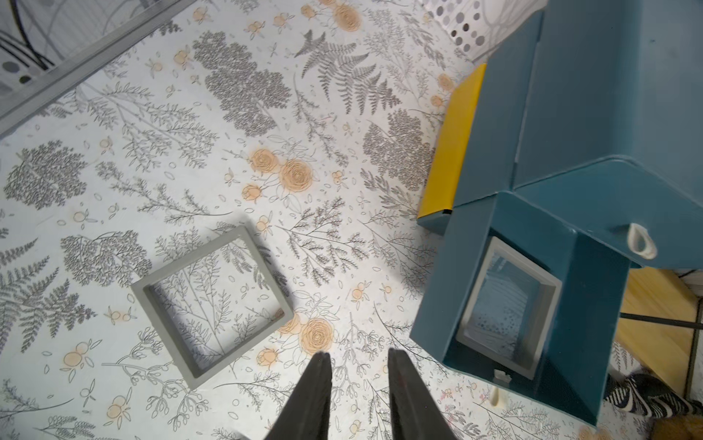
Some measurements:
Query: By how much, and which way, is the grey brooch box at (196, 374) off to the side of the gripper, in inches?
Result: Left by 6.1 in
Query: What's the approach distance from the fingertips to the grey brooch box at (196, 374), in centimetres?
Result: ~8.7 cm
